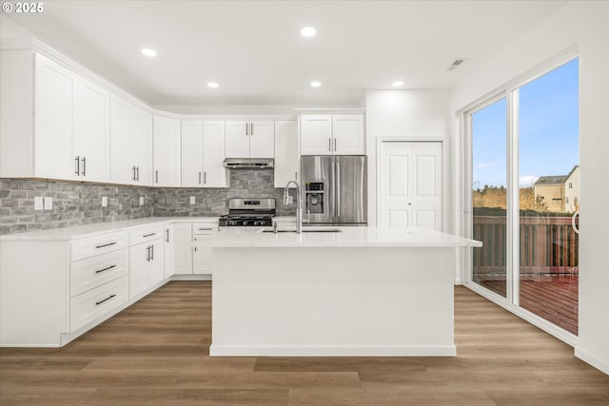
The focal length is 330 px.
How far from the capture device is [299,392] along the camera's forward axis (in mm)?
2014

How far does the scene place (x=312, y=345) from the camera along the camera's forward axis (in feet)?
8.05

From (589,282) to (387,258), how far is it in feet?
4.68

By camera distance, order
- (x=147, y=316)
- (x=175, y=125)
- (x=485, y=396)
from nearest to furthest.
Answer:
(x=485, y=396) → (x=147, y=316) → (x=175, y=125)

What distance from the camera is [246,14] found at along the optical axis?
2.75 metres

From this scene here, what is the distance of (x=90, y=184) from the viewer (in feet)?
12.7

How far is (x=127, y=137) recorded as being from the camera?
4.07 metres

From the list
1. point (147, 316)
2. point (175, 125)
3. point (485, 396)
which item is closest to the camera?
point (485, 396)

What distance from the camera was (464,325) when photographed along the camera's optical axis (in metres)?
3.06

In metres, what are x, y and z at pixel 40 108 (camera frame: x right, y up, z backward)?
(-2.14, 0.76, -2.67)

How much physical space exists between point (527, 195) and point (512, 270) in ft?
2.67

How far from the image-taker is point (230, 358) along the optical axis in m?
2.42

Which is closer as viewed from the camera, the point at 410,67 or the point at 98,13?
the point at 98,13

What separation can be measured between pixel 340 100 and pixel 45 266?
13.7 feet

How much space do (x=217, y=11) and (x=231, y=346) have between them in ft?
8.74

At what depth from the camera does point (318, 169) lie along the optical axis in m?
4.62

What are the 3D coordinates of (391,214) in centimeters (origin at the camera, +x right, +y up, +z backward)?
(124, -16, -468)

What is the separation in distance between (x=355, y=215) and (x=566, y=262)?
2.36 metres

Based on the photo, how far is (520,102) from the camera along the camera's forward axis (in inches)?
132

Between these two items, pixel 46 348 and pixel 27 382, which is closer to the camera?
pixel 27 382

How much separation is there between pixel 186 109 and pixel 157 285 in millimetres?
2795

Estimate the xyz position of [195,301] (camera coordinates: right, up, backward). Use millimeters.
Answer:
(-1264, -1148, -3822)

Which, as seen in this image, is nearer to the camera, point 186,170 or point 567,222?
point 567,222
